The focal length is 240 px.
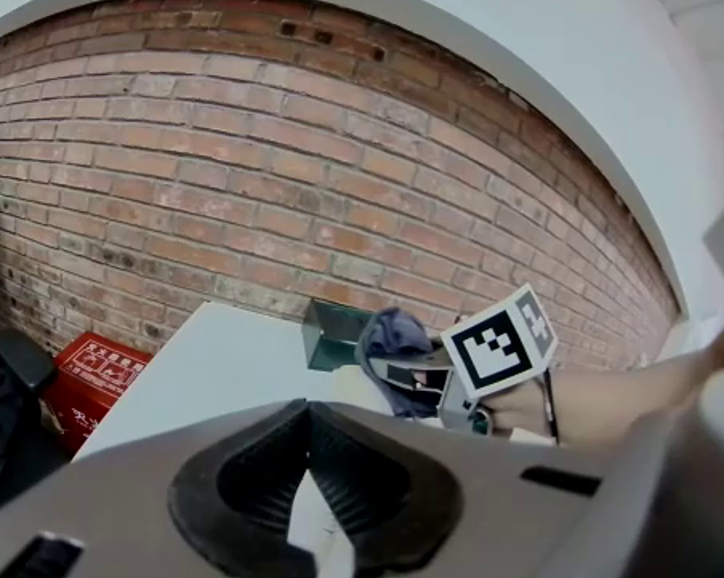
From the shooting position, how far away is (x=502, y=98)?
0.480 meters

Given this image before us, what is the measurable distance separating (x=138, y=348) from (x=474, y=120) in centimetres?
103.5

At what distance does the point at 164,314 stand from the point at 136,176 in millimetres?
339

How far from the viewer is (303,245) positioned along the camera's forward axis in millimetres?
496

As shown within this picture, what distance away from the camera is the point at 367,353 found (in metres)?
0.296

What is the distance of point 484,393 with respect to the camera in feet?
0.627

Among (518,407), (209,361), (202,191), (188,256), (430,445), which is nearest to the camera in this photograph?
(430,445)

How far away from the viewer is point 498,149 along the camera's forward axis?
0.522m

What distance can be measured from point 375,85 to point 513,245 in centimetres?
51.4

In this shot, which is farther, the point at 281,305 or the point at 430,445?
the point at 281,305

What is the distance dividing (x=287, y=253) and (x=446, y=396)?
15.86 inches

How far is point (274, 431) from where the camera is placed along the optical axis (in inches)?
3.00

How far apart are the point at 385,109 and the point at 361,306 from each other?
0.436 metres

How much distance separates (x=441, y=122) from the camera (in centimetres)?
47.3

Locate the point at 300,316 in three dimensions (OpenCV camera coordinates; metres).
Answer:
(-0.142, 0.065, 0.550)

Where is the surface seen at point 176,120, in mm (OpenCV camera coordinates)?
(-363, -355, 341)

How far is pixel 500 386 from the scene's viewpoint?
0.606 ft

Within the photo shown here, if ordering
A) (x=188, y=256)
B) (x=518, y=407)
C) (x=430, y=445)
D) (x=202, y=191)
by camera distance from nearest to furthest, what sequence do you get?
(x=430, y=445) → (x=518, y=407) → (x=202, y=191) → (x=188, y=256)

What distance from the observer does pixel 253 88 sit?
0.363 meters

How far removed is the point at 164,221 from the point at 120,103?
12.25 inches

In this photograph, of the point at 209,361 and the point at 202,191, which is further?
the point at 202,191

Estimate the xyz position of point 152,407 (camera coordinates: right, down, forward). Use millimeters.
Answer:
(-246, 151, 209)
